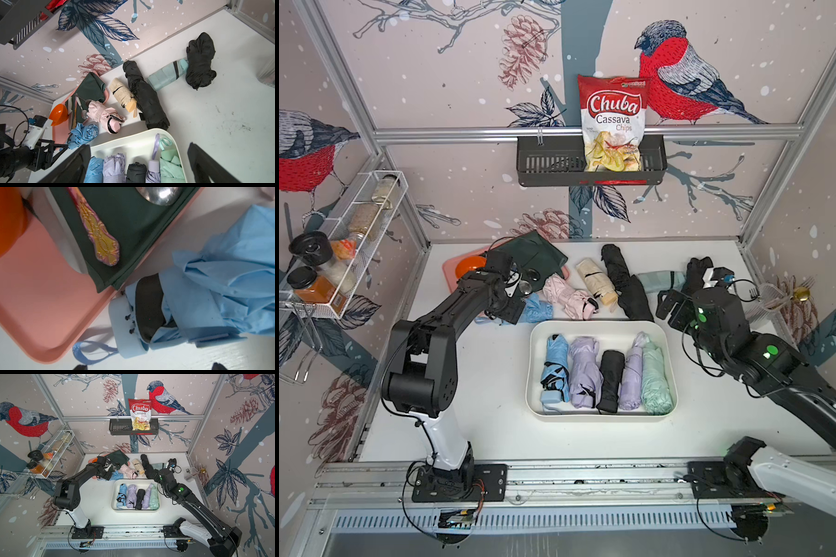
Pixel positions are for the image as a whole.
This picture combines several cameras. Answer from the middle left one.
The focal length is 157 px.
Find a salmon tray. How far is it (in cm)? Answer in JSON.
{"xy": [25, 303], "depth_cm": 18.6}
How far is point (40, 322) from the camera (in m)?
0.185
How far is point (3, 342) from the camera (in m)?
0.202
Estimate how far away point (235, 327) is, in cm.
10.2
